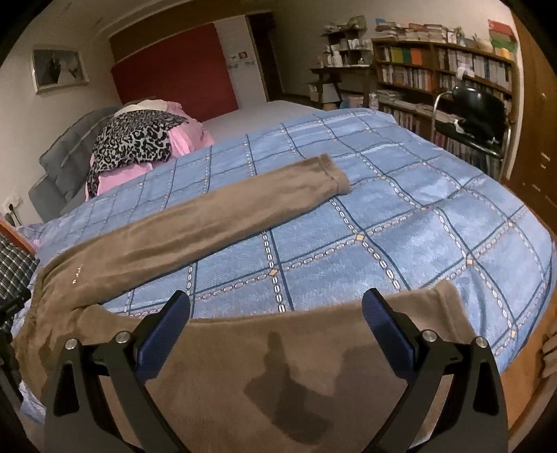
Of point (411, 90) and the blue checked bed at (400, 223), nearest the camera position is the blue checked bed at (400, 223).
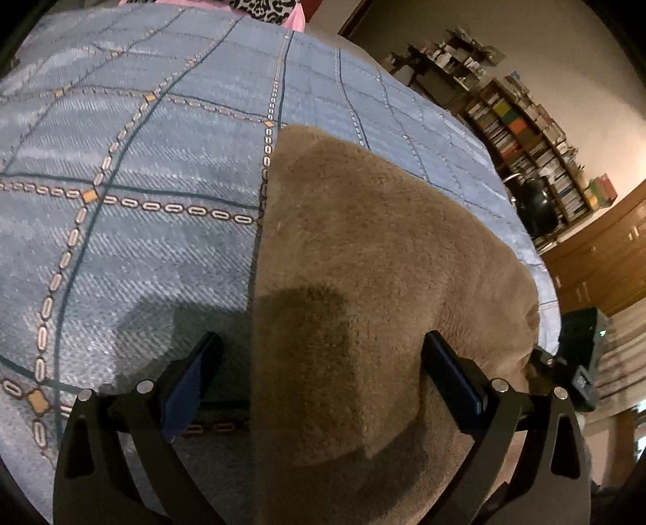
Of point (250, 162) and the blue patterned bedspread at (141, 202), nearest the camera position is the blue patterned bedspread at (141, 202).
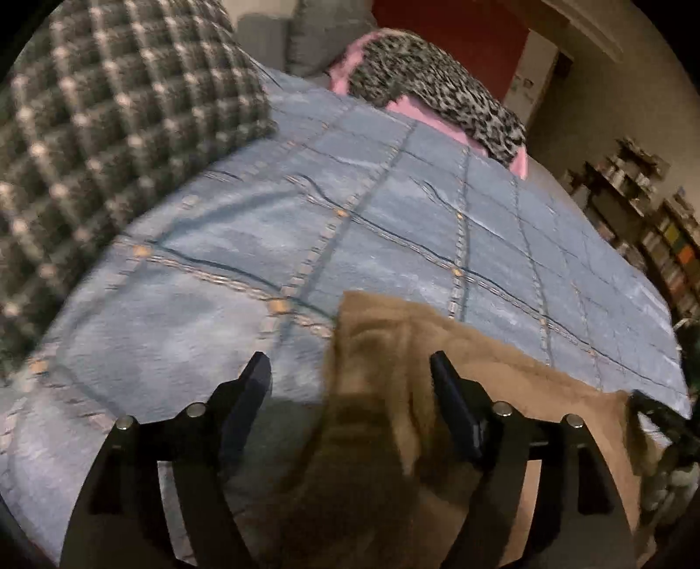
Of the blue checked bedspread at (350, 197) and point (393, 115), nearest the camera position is the blue checked bedspread at (350, 197).
